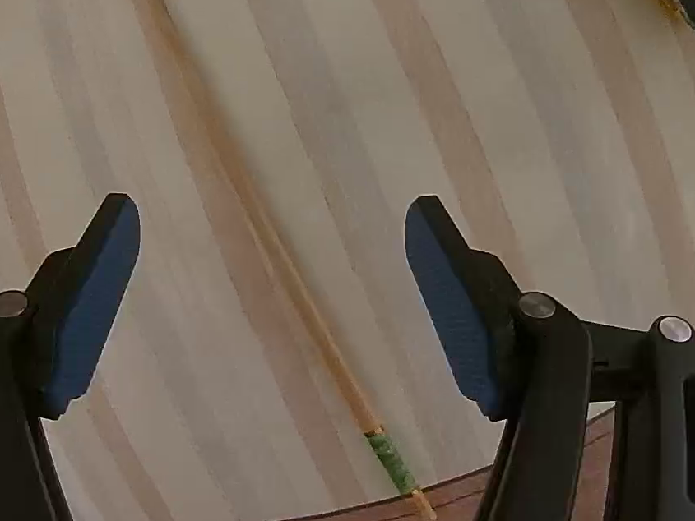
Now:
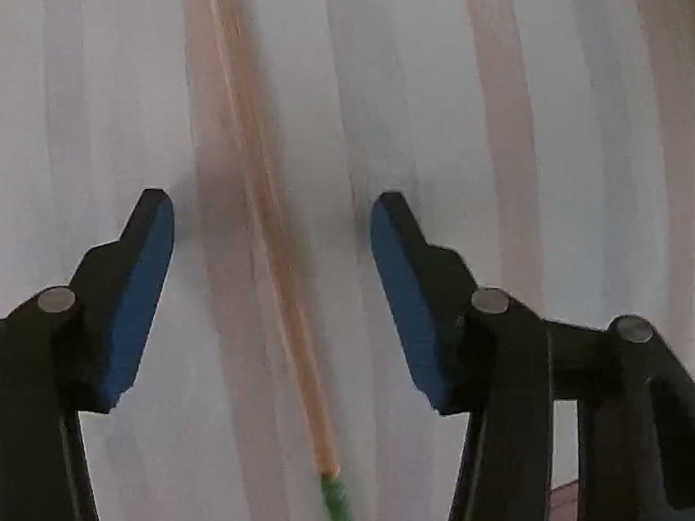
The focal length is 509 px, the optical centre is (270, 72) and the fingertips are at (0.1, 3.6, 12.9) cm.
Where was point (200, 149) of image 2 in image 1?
[206, 203]
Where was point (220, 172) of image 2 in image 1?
[224, 212]
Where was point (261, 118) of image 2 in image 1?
[245, 173]
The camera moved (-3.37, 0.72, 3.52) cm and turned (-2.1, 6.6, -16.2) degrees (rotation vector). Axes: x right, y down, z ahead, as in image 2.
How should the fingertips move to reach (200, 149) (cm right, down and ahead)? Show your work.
In image 1: (206, 203)
Lens distortion: small
With the camera's turn undone = (206, 203) rotated by (2.1, -6.6, 16.2) degrees = (114, 155)
Shift in x = 114 − 200 = -86 px
Pixels from centre = 114 − 270 = -156 px
Depth = (focal length × move right − pixels from centre × move ahead) / shift = (509 × (-3.37) − (-156) × 3.52) / (-86) = (-1715.33 − (-549.12)) / (-86) = -1166.21 / (-86) = 13.6 cm
Right of the camera = (x − centre x) × depth / focal length = (200 − 270) × 13.6 / 509 = -1.9 cm
Down from the camera = (y − centre y) × depth / focal length = (149 − 72) × 13.6 / 509 = 2.1 cm
From the fingertips = (right, down, depth) − fingertips = (-1.9, 2.1, 13.6) − (0.1, 3.6, 12.9) = (-2.0, -1.5, 0.7) cm
If I closed now, would that point be between the fingertips? maybe
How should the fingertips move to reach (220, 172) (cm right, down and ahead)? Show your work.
In image 1: (224, 212)
Lens distortion: small
With the camera's turn undone = (224, 212) rotated by (2.1, -6.6, 16.2) degrees = (130, 168)
Shift in x = 130 − 220 = -90 px
Pixels from centre = 130 − 270 = -140 px
Depth = (focal length × move right − pixels from centre × move ahead) / shift = (509 × (-3.37) − (-140) × 3.52) / (-90) = (-1715.33 − (-492.8)) / (-90) = -1222.53 / (-90) = 13.6 cm
Right of the camera = (x − centre x) × depth / focal length = (220 − 270) × 13.6 / 509 = -1.3 cm
Down from the camera = (y − centre y) × depth / focal length = (172 − 72) × 13.6 / 509 = 2.7 cm
From the fingertips = (right, down, depth) − fingertips = (-1.3, 2.7, 13.6) − (0.1, 3.6, 12.9) = (-1.4, -0.9, 0.7) cm
If I closed now, would that point be between the fingertips? maybe
